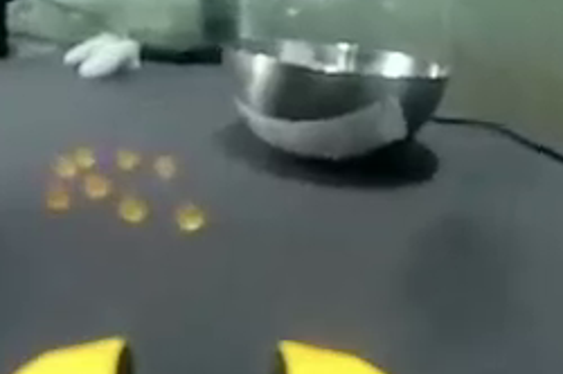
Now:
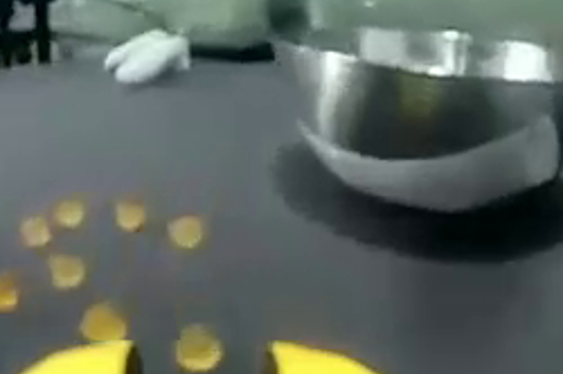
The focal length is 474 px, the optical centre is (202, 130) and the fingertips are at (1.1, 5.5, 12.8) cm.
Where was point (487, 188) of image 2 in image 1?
[355, 142]
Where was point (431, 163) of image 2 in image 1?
[322, 125]
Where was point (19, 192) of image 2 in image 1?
[7, 163]
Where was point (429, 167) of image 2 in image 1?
[321, 128]
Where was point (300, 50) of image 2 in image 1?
[238, 54]
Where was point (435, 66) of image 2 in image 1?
[334, 67]
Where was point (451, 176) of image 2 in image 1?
[331, 134]
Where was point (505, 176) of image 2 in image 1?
[366, 135]
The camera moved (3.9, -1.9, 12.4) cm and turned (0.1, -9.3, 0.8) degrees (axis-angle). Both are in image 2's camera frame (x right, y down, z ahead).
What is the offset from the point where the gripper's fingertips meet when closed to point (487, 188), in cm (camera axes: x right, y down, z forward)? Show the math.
Match in image 1: (355, 142)
Lens distortion: too large to triangulate
Depth ~ 18.8 cm
Right of the camera ~ 13.1 cm
Down from the camera ~ 2.7 cm
From the fingertips = (right, down, depth) - fingertips = (13.1, 2.7, 18.8) - (1.1, 5.5, 12.8) = (12.0, -2.8, 6.0) cm
Is that point where the fingertips would close? no
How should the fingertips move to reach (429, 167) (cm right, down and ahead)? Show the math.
Match in image 1: (321, 128)
Lens distortion: too large to triangulate
Depth ~ 19.3 cm
Right of the camera ~ 10.1 cm
Down from the camera ~ 1.7 cm
From the fingertips = (right, down, depth) - fingertips = (10.1, 1.7, 19.3) - (1.1, 5.5, 12.8) = (9.0, -3.8, 6.5) cm
Is that point where the fingertips would close? no
